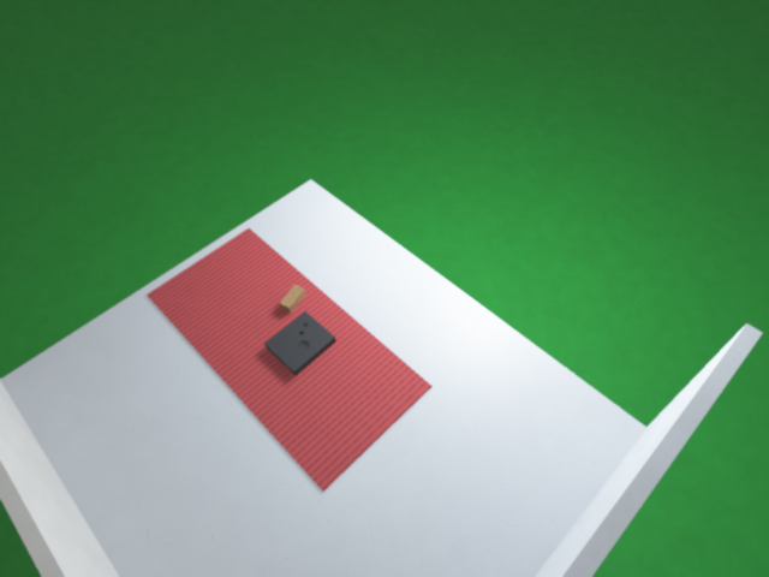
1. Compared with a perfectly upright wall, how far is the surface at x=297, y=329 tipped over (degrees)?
88
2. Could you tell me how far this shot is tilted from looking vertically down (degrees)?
36
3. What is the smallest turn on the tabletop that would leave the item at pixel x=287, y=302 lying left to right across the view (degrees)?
61
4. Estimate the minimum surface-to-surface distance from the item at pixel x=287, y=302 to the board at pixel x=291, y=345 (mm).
27
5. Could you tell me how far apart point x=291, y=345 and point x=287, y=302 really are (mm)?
101
